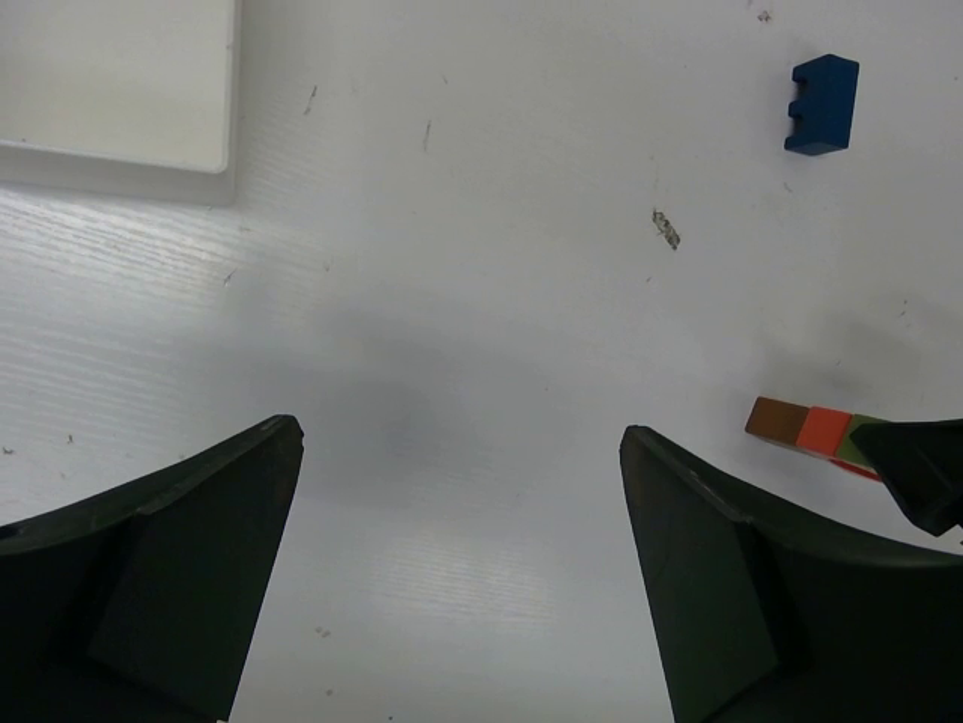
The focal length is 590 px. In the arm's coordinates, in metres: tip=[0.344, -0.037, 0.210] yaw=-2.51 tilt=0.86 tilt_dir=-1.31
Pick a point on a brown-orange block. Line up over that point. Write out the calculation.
Brown-orange block: pixel (823, 428)
Where the gripper would land: (336, 365)
Error right in the image ≈ 0.297 m
Error up in the image ≈ -0.045 m
Image right, in the arm's axes = (cos(yaw), sin(yaw)) = (cos(-2.51), sin(-2.51)) = (-0.807, -0.590)
Image up, in the arm's axes = (-sin(yaw), cos(yaw)) = (0.590, -0.807)
Move = error right × image right + error up × image up = 0.297 × (-0.807, -0.590) + (-0.045) × (0.590, -0.807) = (-0.266, -0.139) m
Goal = tip + move = (0.344, -0.037) + (-0.266, -0.139) = (0.078, -0.176) m
Length of the move = √((-0.266)² + (-0.139)²) = 0.300 m
Already lined up (within 0.02 m)? 0.300 ≥ 0.02, so no
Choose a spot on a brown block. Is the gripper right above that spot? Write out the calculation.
Brown block: pixel (777, 420)
Where the gripper would land: (336, 365)
Error right in the image ≈ 0.308 m
Error up in the image ≈ -0.048 m
Image right, in the arm's axes = (cos(yaw), sin(yaw)) = (cos(-2.51), sin(-2.51)) = (-0.807, -0.590)
Image up, in the arm's axes = (-sin(yaw), cos(yaw)) = (0.590, -0.807)
Move = error right × image right + error up × image up = 0.308 × (-0.807, -0.590) + (-0.048) × (0.590, -0.807) = (-0.277, -0.143) m
Goal = tip + move = (0.344, -0.037) + (-0.277, -0.143) = (0.067, -0.180) m
Length of the move = √((-0.277)² + (-0.143)²) = 0.312 m
Lined up (within 0.02 m)? 0.312 ≥ 0.02, so no
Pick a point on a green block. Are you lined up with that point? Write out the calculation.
Green block: pixel (847, 452)
Where the gripper would land: (336, 365)
Error right in the image ≈ 0.292 m
Error up in the image ≈ -0.055 m
Image right, in the arm's axes = (cos(yaw), sin(yaw)) = (cos(-2.51), sin(-2.51)) = (-0.807, -0.590)
Image up, in the arm's axes = (-sin(yaw), cos(yaw)) = (0.590, -0.807)
Move = error right × image right + error up × image up = 0.292 × (-0.807, -0.590) + (-0.055) × (0.590, -0.807) = (-0.268, -0.128) m
Goal = tip + move = (0.344, -0.037) + (-0.268, -0.128) = (0.076, -0.165) m
Length of the move = √((-0.268)² + (-0.128)²) = 0.297 m
Lined up (within 0.02 m)? 0.297 ≥ 0.02, so no
